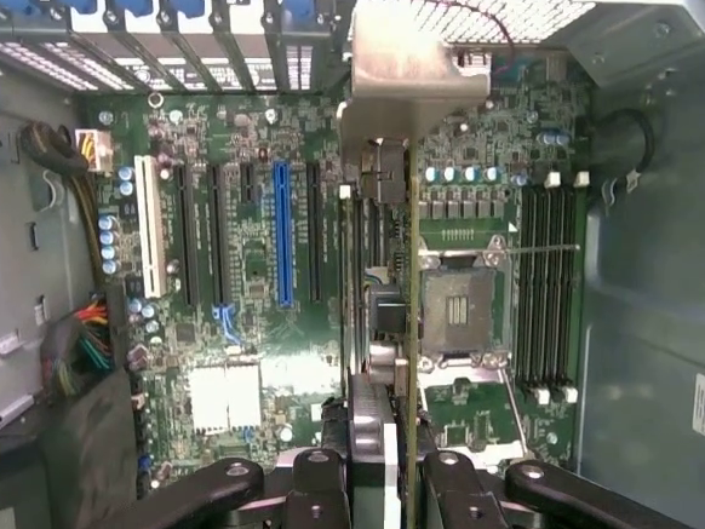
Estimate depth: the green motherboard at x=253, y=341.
about 31.5 centimetres
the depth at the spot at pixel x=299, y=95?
about 30.1 centimetres
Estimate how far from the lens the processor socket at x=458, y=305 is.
about 32.6 centimetres
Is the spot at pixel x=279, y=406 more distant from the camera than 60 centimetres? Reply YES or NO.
NO
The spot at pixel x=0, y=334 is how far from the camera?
about 21.1 centimetres
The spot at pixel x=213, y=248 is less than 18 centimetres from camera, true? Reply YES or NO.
NO
